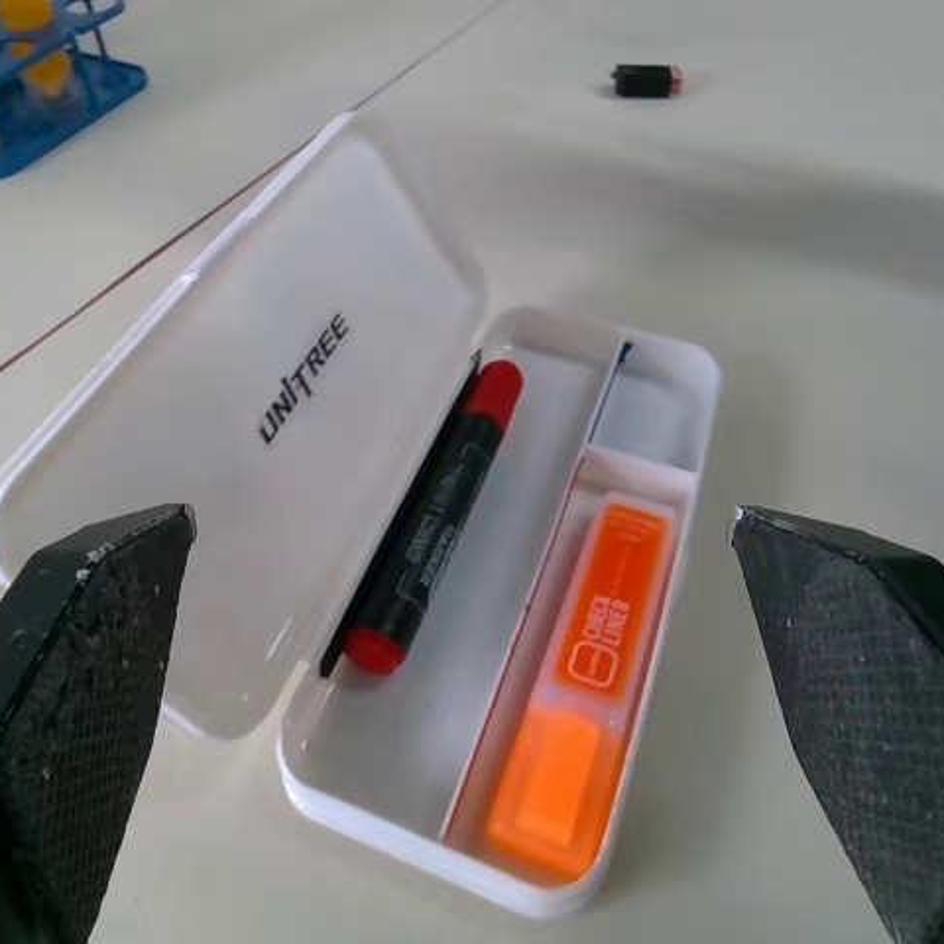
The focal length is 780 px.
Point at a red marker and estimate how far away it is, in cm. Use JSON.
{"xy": [386, 620], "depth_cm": 21.0}
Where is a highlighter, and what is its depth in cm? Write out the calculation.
Pixel: (549, 817)
Edge pixels: (540, 669), (636, 700)
Span in pixels = √((636 - 540)² + (700 - 669)²) = 101 px
True span ≈ 2.5 cm
Depth = focal length × true span / span in pixels = 780 × 2.5 / 101 = 19.3 cm
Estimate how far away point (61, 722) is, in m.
0.07
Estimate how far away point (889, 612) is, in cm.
6.9
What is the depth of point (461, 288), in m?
0.29
